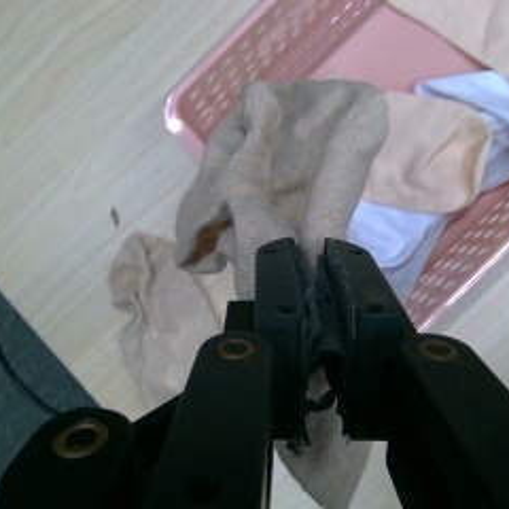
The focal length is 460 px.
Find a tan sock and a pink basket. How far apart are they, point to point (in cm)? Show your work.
Tan sock: at (427, 170), depth ≈ 32.9 cm
Pink basket: at (302, 39), depth ≈ 35.0 cm
Gap across the image ≈ 13.6 cm
Depth gap = 35.0 - 32.9 = 2.1 cm
Distance = √(gap across the image² + depth gap²) = √(13.6² + 2.1²) = 13.8 cm
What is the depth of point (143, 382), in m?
0.37
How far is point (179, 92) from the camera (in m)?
0.28
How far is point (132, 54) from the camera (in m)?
0.37
